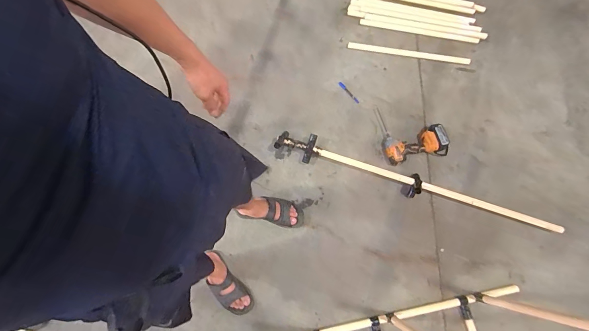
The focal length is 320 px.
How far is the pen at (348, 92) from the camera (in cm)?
147.1
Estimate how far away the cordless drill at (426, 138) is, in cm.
137.7
